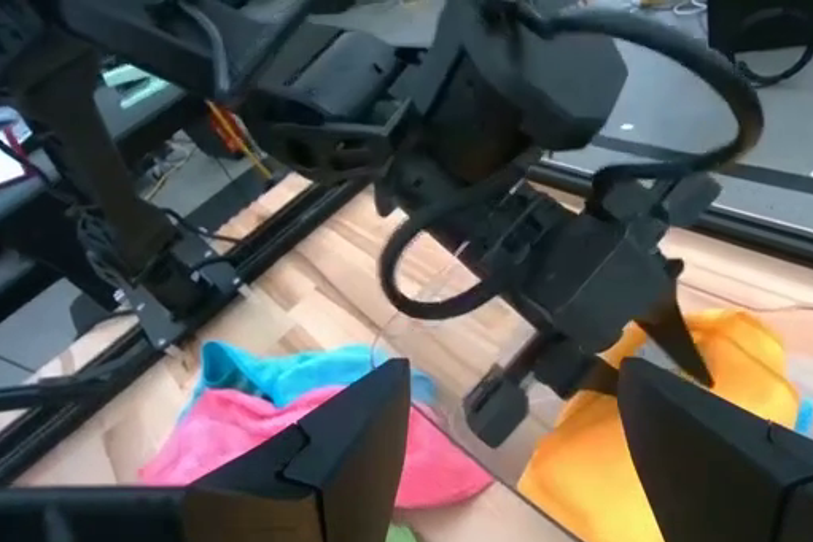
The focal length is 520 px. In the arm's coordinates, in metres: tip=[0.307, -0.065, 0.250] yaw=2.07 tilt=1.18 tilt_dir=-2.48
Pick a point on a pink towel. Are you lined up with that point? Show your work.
Pink towel: pixel (231, 421)
Going straight down, the gripper lands: below the image
Error right in the image: about -0.324 m
Error up in the image: about 0.176 m
Image right, in the arm's axes = (cos(yaw), sin(yaw)) = (cos(2.07), sin(2.07)) = (-0.479, 0.878)
Image up, in the arm's axes = (-sin(yaw), cos(yaw)) = (-0.878, -0.479)
Move = error right * image right + error up * image up = -0.324 * (-0.479, 0.878) + 0.176 * (-0.878, -0.479) = (0.001, -0.369) m
Target = tip + move = (0.307, -0.065) + (0.001, -0.369) = (0.308, -0.434) m
Distance to move = sqrt(0.001^2 + (-0.369)^2) = 0.369 m
Lined up (within 0.02 m)? 0.369 >= 0.02, so no
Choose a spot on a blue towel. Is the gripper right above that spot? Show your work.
Blue towel: pixel (274, 379)
Going straight down, the gripper lands: below the image
Error right in the image: about -0.300 m
Error up in the image: about 0.222 m
Image right, in the arm's axes = (cos(yaw), sin(yaw)) = (cos(2.07), sin(2.07)) = (-0.479, 0.878)
Image up, in the arm's axes = (-sin(yaw), cos(yaw)) = (-0.878, -0.479)
Move = error right * image right + error up * image up = -0.300 * (-0.479, 0.878) + 0.222 * (-0.878, -0.479) = (-0.051, -0.370) m
Target = tip + move = (0.307, -0.065) + (-0.051, -0.370) = (0.256, -0.435) m
Distance to move = sqrt((-0.051)^2 + (-0.370)^2) = 0.373 m
Lined up (within 0.02 m)? 0.373 >= 0.02, so no
